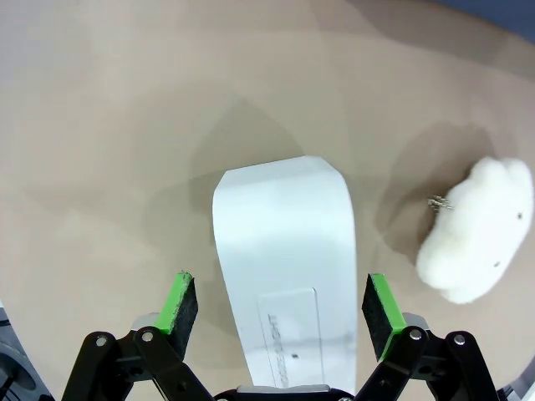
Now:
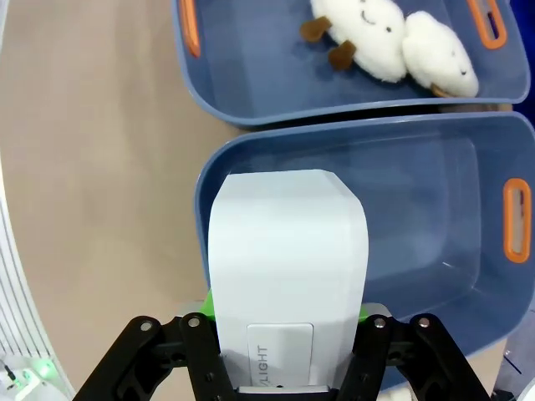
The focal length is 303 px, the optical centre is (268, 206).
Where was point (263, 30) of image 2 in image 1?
out of view
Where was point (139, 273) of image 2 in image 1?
out of view
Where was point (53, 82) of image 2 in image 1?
out of view
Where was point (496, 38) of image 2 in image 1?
out of view
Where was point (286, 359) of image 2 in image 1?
moved
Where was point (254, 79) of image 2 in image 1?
out of view
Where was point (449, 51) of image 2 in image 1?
out of view
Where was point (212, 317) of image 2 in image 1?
on the gripper
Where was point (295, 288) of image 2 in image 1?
moved
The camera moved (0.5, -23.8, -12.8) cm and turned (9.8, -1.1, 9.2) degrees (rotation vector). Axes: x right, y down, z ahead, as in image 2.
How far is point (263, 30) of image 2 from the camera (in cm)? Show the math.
Match in image 1: out of view, so can't triangulate
Depth ≈ 23.9 cm
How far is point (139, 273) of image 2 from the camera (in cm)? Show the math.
Match in image 1: out of view, so can't triangulate
Depth ≈ 26.4 cm
